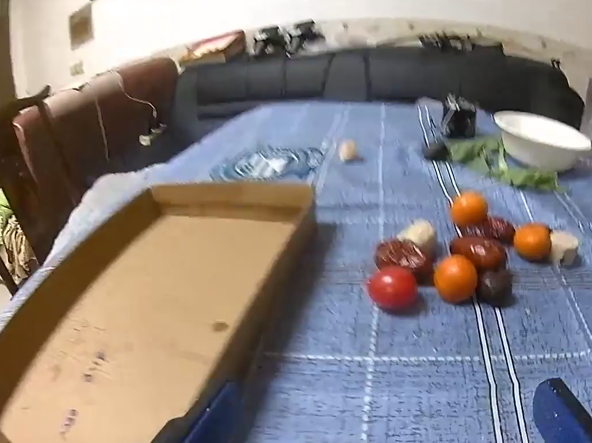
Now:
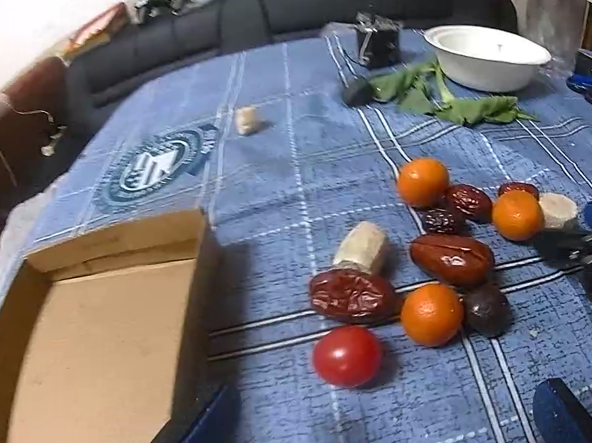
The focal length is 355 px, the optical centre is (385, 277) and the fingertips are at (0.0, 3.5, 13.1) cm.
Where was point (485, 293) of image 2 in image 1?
[496, 275]
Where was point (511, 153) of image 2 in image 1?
[540, 208]
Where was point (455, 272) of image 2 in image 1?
[478, 258]
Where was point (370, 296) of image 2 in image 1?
[417, 259]
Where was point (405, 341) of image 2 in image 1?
[434, 295]
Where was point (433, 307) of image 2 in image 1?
[457, 269]
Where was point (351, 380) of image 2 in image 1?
[391, 302]
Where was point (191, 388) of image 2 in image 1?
[272, 299]
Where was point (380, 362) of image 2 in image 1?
[413, 301]
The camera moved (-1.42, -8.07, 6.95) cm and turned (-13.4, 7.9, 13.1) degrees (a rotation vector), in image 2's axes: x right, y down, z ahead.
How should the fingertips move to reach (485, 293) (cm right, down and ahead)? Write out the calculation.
Same point in image 1: (496, 275)
Lens distortion: small
Without the rotation = (496, 275) rotated by (13.4, -7.9, -13.1) degrees = (435, 172)
Parallax in y = 172 - 293 = -121 px
Pixels from centre = 172 - 277 = -105 px
Depth = (focal length × move down - pixels from centre × move ahead) / parallax = (355 × (-8.07) - (-105) × 6.95) / (-121) = (-2864.85 - (-729.75)) / (-121) = -2135.1 / (-121) = 17.6 cm
Right of the camera = (x - centre x) × depth / focal length = (485 - 385) × 17.6 / 355 = 5.0 cm
Down from the camera = (y - centre y) × depth / focal length = (293 - 277) × 17.6 / 355 = 0.8 cm
Offset = (right, down, depth) - fingertips = (5.0, 0.8, 17.6) - (0.0, 3.5, 13.1) = (5.0, -2.7, 4.5) cm
Between the fingers? no
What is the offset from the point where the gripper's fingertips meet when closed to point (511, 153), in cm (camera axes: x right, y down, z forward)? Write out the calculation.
Same point in image 1: (540, 208)
Lens distortion: noticeable, but triangulation still works here
Without the rotation = (540, 208) rotated by (13.4, -7.9, -13.1) degrees = (466, 92)
Parallax in y = 92 - 153 = -61 px
Pixels from centre = 92 - 277 = -185 px
Depth = (focal length × move down - pixels from centre × move ahead) / parallax = (355 × (-8.07) - (-185) × 6.95) / (-61) = (-2864.85 - (-1285.75)) / (-61) = -1579.1 / (-61) = 25.9 cm
Right of the camera ≈ 10.2 cm
Down from the camera ≈ -10.1 cm
Offset = (right, down, depth) - fingertips = (10.2, -10.1, 25.9) - (0.0, 3.5, 13.1) = (10.2, -13.6, 12.8) cm
Between the fingers? no
